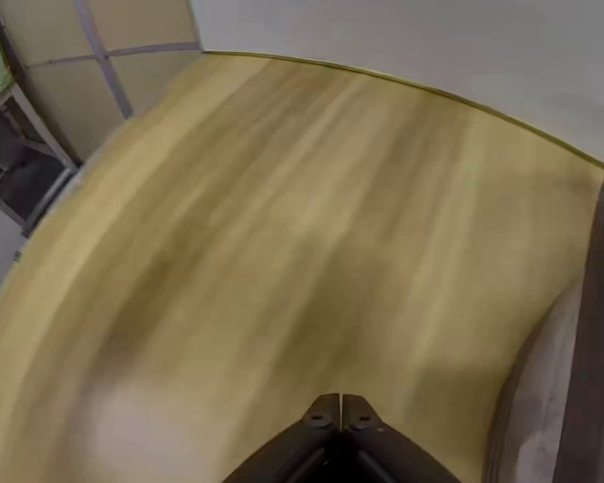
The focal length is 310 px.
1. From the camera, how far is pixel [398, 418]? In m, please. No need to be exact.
0.17 m
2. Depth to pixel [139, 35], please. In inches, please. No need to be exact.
19 in
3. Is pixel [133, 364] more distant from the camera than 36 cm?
no
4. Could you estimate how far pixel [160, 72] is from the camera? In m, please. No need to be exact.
0.55 m
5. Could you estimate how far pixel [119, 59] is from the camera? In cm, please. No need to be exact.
58 cm
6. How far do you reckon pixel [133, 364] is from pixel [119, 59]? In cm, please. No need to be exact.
71 cm
